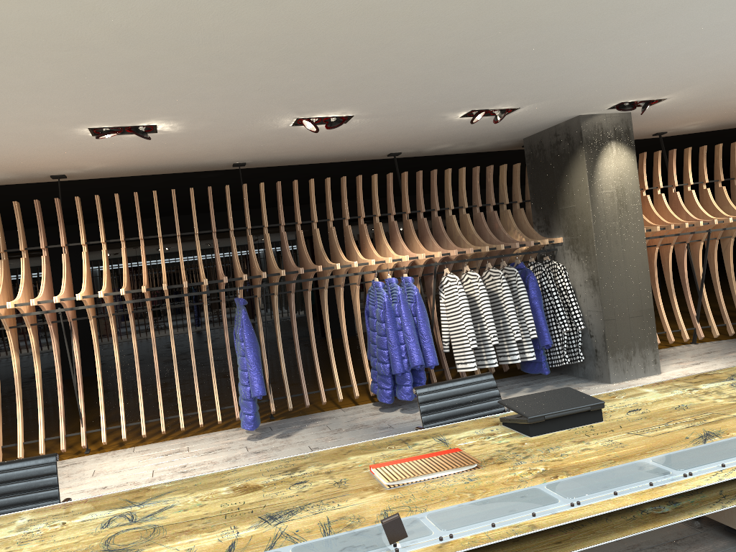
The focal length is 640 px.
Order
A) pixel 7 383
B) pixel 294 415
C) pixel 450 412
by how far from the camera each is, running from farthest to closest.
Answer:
1. pixel 7 383
2. pixel 294 415
3. pixel 450 412

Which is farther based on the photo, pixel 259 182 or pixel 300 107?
pixel 259 182

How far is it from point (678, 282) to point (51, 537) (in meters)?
18.2

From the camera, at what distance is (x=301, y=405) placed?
731cm

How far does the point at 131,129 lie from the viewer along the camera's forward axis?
195 inches

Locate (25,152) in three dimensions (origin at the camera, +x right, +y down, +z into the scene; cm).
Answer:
(-286, -94, 533)

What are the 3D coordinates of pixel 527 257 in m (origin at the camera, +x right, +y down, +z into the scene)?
(1.93, -0.09, 7.74)

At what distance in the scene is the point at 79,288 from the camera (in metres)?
12.2

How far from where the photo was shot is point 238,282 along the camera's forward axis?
6.54 meters

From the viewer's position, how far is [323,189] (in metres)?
11.3

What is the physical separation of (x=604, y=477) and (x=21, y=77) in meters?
3.52

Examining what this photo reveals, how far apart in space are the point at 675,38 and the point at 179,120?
3575mm

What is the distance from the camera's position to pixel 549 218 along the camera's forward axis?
726cm

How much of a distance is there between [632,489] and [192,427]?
18.7 feet

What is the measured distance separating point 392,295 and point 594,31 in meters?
3.25

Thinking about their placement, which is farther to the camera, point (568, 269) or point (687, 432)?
point (568, 269)

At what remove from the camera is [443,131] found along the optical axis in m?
6.57

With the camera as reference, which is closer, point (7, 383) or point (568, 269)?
point (568, 269)

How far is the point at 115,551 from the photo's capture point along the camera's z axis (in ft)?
6.34

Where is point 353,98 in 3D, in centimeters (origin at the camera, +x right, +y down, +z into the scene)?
(-11, -126, 484)

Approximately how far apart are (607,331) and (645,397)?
3.75 metres

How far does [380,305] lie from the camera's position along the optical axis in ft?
20.9

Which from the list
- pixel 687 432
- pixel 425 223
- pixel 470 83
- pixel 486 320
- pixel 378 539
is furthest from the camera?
pixel 425 223
